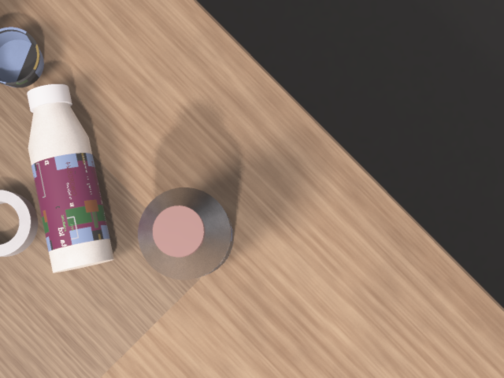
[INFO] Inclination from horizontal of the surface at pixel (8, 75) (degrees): 0°
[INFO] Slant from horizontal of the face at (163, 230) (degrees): 0°
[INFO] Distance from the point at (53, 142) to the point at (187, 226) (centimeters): 14 centimeters
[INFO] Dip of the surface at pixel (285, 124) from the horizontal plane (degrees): 0°
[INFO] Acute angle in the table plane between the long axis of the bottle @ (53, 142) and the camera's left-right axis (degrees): 77°
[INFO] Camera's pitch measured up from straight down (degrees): 5°
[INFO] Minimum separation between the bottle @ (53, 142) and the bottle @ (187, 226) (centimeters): 3 centimeters
